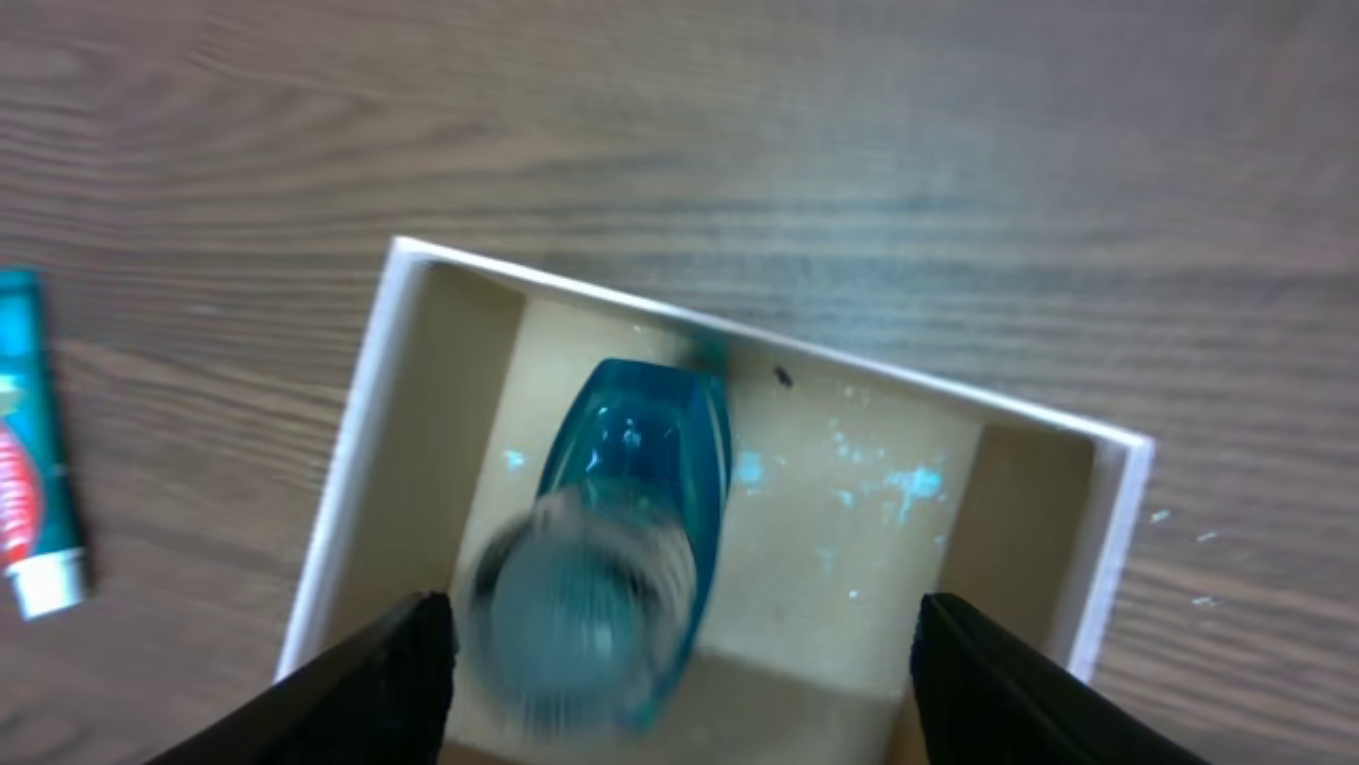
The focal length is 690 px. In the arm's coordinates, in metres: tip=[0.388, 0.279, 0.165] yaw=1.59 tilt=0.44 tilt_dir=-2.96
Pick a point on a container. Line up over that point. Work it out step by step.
Container: pixel (922, 485)
Where the gripper would land: (709, 472)
Gap right in the picture ≈ 0.080 m
Gap up in the picture ≈ -0.004 m
Picture right, in the arm's axes = (cos(yaw), sin(yaw)) = (cos(1.59), sin(1.59)) = (-0.019, 1.000)
Picture up, in the arm's axes = (-sin(yaw), cos(yaw)) = (-1.000, -0.019)
Move = gap right * picture right + gap up * picture up = 0.080 * (-0.019, 1.000) + (-0.004) * (-1.000, -0.019) = (0.002, 0.080) m
New position = tip + move = (0.388, 0.279) + (0.002, 0.080) = (0.390, 0.359) m
Length of the move = sqrt(0.002^2 + 0.080^2) = 0.080 m
Lined up before moving (within 0.02 m)? 0.080 >= 0.02, so no
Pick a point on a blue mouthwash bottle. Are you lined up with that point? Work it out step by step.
Blue mouthwash bottle: pixel (582, 602)
Where the gripper would land: (709, 472)
Gap right in the picture ≈ -0.020 m
Gap up in the picture ≈ -0.009 m
Picture right, in the arm's axes = (cos(yaw), sin(yaw)) = (cos(1.59), sin(1.59)) = (-0.019, 1.000)
Picture up, in the arm's axes = (-sin(yaw), cos(yaw)) = (-1.000, -0.019)
Move = gap right * picture right + gap up * picture up = -0.020 * (-0.019, 1.000) + (-0.009) * (-1.000, -0.019) = (0.009, -0.020) m
New position = tip + move = (0.388, 0.279) + (0.009, -0.020) = (0.397, 0.259) m
Length of the move = sqrt(0.009^2 + (-0.020)^2) = 0.022 m
Lined up (within 0.02 m)? 0.022 >= 0.02, so no
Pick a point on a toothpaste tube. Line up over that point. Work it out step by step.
Toothpaste tube: pixel (39, 540)
Where the gripper would land: (709, 472)
Gap right in the picture ≈ -0.269 m
Gap up in the picture ≈ -0.030 m
Picture right, in the arm's axes = (cos(yaw), sin(yaw)) = (cos(1.59), sin(1.59)) = (-0.019, 1.000)
Picture up, in the arm's axes = (-sin(yaw), cos(yaw)) = (-1.000, -0.019)
Move = gap right * picture right + gap up * picture up = -0.269 * (-0.019, 1.000) + (-0.030) * (-1.000, -0.019) = (0.035, -0.268) m
New position = tip + move = (0.388, 0.279) + (0.035, -0.268) = (0.423, 0.011) m
Length of the move = sqrt(0.035^2 + (-0.268)^2) = 0.270 m
Lined up before moving (within 0.02 m)? 0.270 >= 0.02, so no
